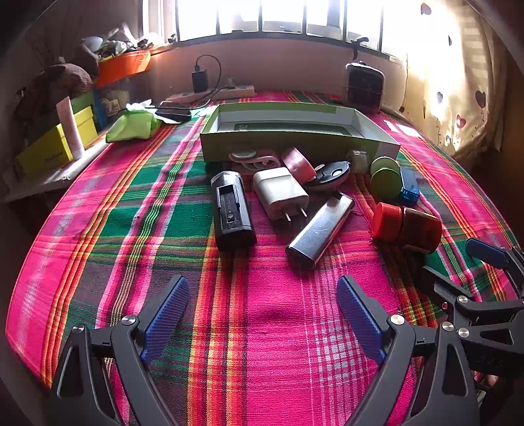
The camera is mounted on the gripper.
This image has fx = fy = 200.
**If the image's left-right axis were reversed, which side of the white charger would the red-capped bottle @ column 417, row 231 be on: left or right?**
Left.

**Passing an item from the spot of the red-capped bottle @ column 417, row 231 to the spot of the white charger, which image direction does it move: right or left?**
Left.

